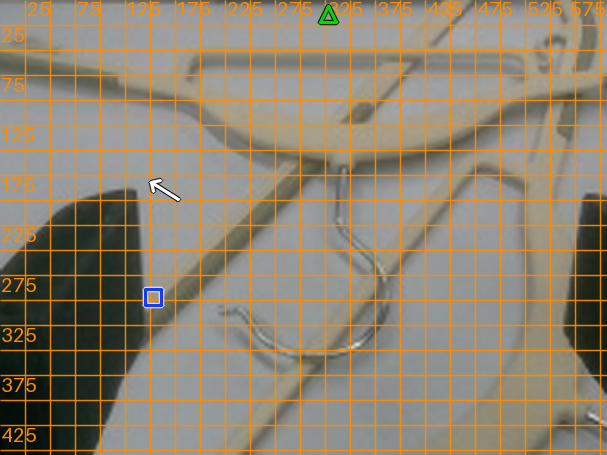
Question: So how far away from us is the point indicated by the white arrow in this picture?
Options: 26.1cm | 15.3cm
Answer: 26.1cm

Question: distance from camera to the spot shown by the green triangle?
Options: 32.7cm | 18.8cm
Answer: 32.7cm

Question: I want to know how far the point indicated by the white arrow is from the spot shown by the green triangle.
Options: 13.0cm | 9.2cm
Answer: 13.0cm

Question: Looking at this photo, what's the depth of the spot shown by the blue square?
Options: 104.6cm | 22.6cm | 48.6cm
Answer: 22.6cm

